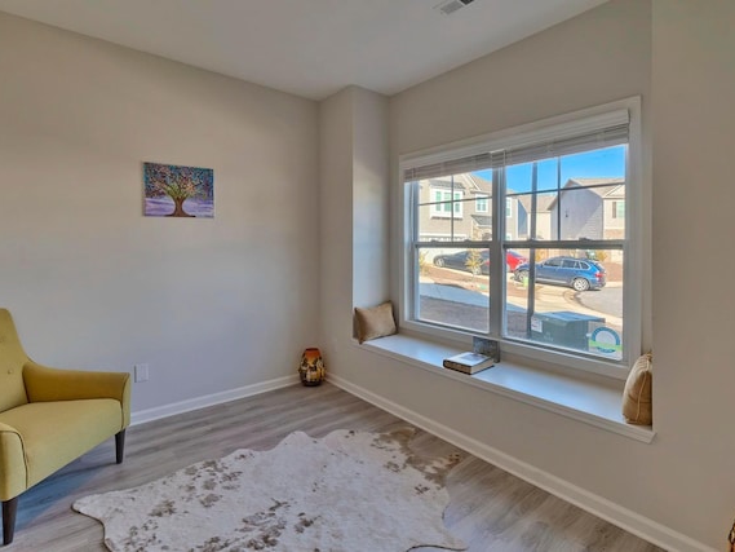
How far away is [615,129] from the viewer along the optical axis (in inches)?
87.4

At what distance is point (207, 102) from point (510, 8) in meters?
2.29

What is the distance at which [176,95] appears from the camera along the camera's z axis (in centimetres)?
299

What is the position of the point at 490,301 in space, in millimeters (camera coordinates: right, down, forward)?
(936, 197, 2977)

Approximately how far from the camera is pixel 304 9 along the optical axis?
232 cm

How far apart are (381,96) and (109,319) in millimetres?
2904

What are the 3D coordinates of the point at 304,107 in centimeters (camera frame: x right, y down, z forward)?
(-60, -159, 370)

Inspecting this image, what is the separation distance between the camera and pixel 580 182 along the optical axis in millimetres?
2456

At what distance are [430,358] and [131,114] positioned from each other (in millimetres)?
2804

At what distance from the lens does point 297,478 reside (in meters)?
2.22

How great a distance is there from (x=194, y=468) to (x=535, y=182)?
284 cm

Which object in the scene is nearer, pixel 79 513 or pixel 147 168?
pixel 79 513

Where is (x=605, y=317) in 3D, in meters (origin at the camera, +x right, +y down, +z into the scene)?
(1.44, 0.25, 2.36)

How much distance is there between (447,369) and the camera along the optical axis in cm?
269

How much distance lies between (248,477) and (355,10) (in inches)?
110

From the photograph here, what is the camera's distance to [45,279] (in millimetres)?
2545

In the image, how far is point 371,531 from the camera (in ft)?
5.92

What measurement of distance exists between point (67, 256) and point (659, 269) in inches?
134

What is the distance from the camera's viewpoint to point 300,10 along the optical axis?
2.33 meters

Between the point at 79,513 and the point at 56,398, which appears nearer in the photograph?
the point at 79,513

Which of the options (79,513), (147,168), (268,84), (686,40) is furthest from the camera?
(268,84)

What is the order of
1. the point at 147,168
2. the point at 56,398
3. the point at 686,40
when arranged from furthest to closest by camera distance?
the point at 147,168
the point at 56,398
the point at 686,40

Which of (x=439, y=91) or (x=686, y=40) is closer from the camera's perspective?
(x=686, y=40)
